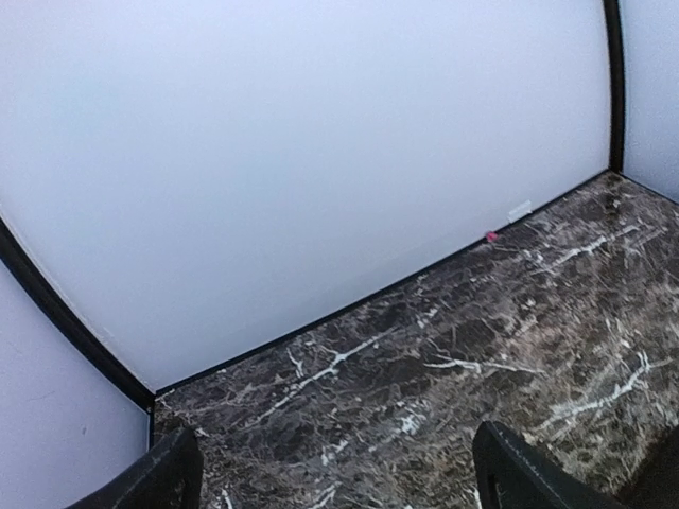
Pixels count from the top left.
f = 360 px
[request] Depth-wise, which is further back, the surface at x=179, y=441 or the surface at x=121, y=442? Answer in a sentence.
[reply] Between the surface at x=179, y=441 and the surface at x=121, y=442, the object deeper in the scene is the surface at x=121, y=442.
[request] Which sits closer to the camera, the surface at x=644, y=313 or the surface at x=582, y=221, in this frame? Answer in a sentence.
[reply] Of the surface at x=644, y=313 and the surface at x=582, y=221, nearest the camera position is the surface at x=644, y=313.
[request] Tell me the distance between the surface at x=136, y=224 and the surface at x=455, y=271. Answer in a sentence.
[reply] Measured point to point, the surface at x=136, y=224 and the surface at x=455, y=271 are 52.9 centimetres apart.
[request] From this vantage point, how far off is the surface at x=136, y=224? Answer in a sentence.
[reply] As far as I can tell, the surface at x=136, y=224 is 48.5 centimetres from the camera.
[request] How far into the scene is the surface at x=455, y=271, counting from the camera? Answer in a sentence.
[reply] From the lens, the surface at x=455, y=271 is about 61.6 centimetres away.
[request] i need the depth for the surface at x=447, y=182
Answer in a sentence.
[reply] The surface at x=447, y=182 is at a depth of 60.2 centimetres.
